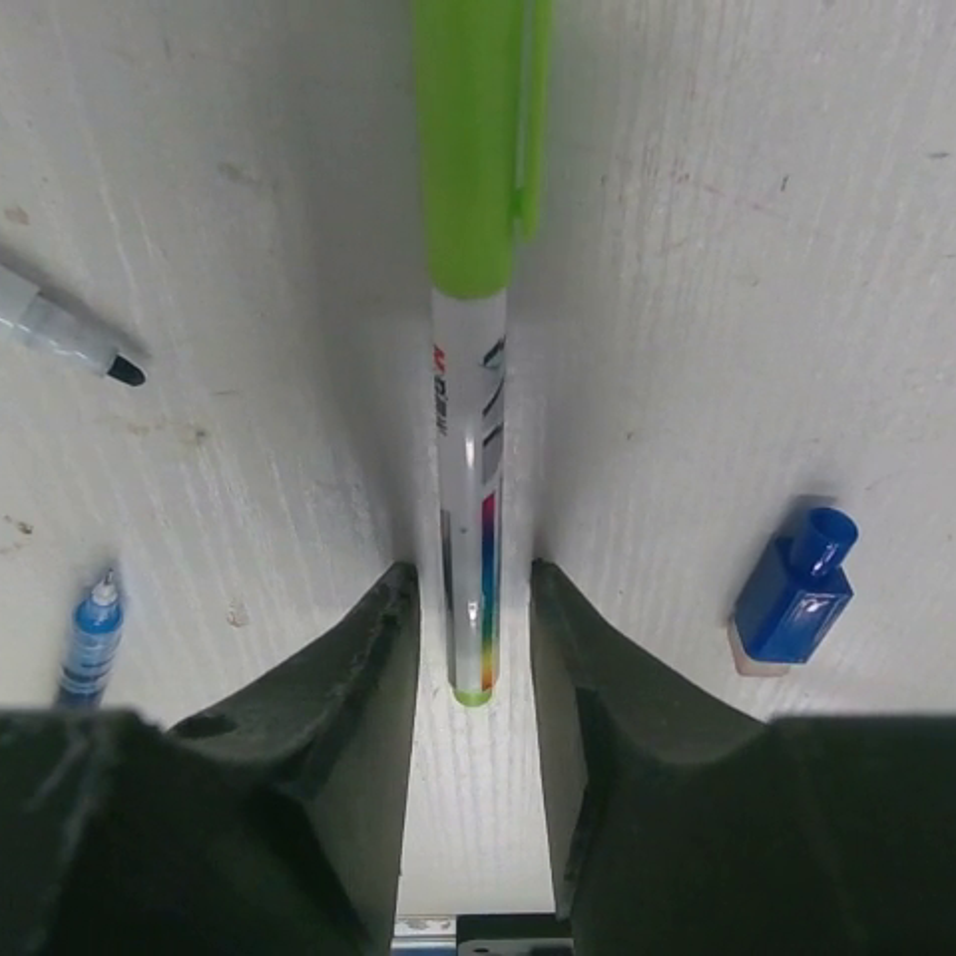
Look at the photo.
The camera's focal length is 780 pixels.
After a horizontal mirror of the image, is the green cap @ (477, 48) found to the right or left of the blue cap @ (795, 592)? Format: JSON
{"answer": "right"}
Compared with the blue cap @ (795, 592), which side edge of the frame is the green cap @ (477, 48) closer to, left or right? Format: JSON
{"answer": "left"}
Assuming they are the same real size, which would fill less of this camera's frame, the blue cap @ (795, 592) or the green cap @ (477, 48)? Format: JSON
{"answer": "the blue cap"}
